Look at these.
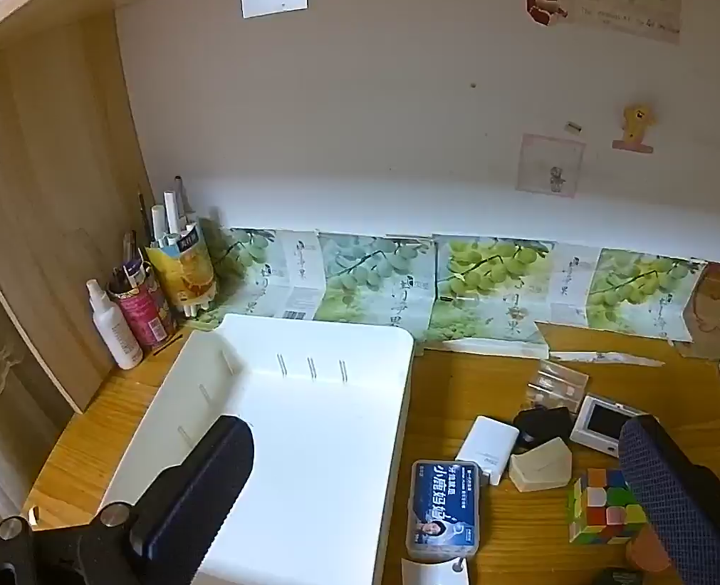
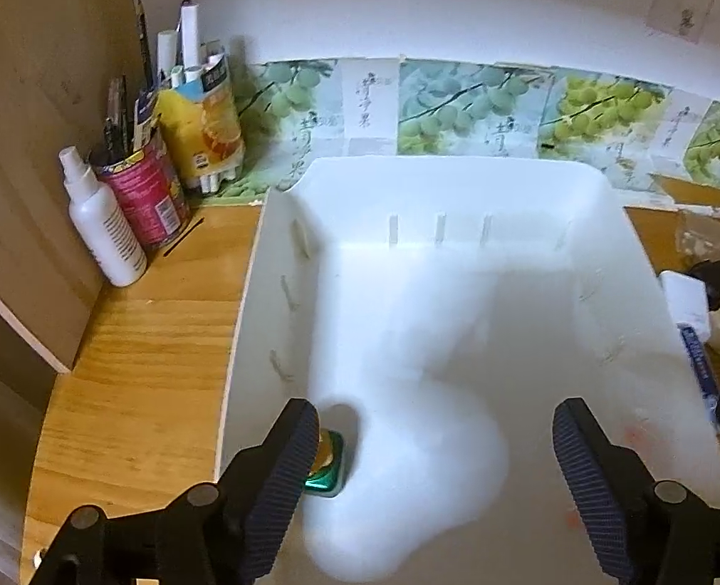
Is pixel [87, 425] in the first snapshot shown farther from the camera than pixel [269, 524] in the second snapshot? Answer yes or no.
yes
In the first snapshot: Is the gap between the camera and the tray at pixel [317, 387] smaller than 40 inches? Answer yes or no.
yes
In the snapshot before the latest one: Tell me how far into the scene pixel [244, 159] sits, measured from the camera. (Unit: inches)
21.1 inches
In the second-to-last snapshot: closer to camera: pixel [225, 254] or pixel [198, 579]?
pixel [198, 579]
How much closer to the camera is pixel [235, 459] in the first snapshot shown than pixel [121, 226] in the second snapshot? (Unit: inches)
8.7 inches
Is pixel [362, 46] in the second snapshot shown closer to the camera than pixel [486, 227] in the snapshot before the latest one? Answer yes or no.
yes
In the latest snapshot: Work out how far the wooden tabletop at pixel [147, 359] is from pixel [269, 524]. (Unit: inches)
10.8 inches
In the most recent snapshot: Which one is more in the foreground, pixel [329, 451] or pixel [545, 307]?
pixel [329, 451]
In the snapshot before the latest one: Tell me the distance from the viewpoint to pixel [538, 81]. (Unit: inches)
15.2 inches
